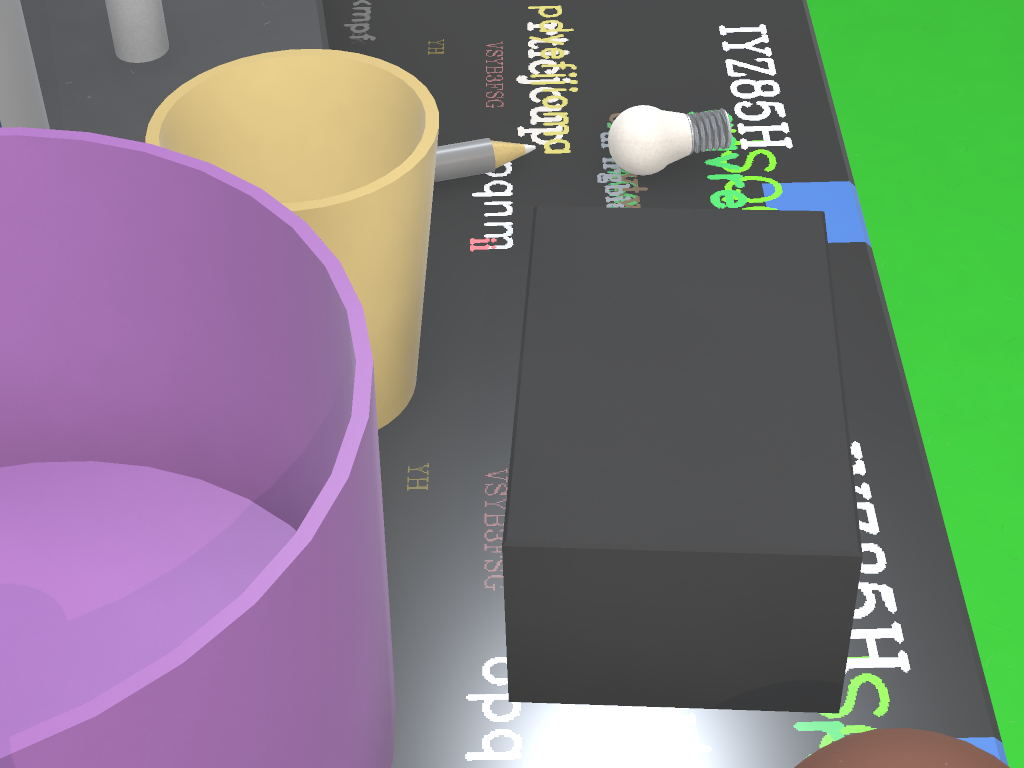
Q: what is distance of the box at pixel (x=680, y=465) to the camera
A: Close to 35.9 centimetres.
Q: What depth would a depth sensor at the camera report for the bulb at pixel (x=664, y=137)?
A: Maybe 50.7 centimetres.
Q: Given the surface at (x=269, y=40) and the surface at (x=667, y=387), return the one closer to the camera.
A: The nearer one is the surface at (x=667, y=387).
Q: Is the surface at (x=19, y=85) less than 20 centimetres away from where the picture was taken? Yes or no?
A: no
